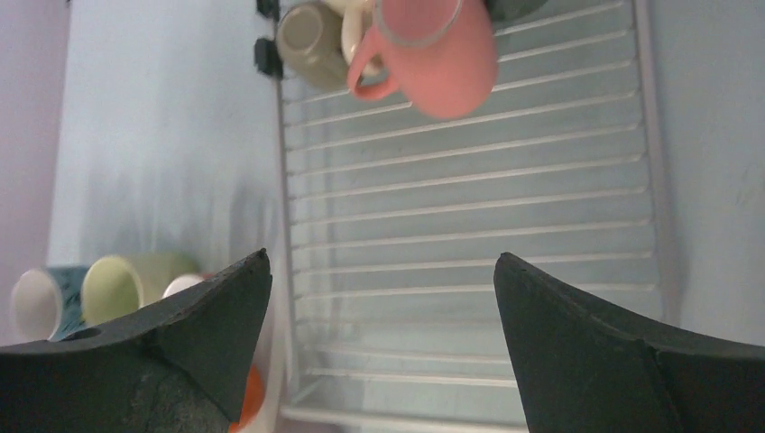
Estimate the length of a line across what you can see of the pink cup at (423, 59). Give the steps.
Actual span ≈ 10.8 cm
Edges: (353, 59), (496, 59)
Span in the image = 496 − 353 = 143 px
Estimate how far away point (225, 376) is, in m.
0.107
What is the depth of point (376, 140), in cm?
39.7
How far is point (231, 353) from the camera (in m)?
0.111
